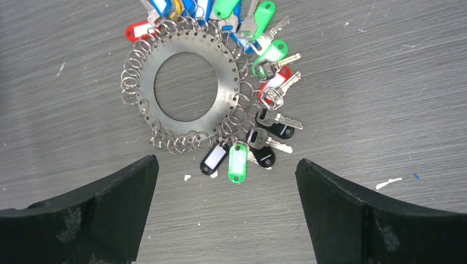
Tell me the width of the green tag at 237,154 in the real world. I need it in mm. 21
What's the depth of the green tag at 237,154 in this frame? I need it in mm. 285
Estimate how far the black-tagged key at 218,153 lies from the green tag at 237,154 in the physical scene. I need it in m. 0.024
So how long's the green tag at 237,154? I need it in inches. 1.9
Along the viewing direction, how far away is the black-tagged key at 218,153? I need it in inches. 11.5
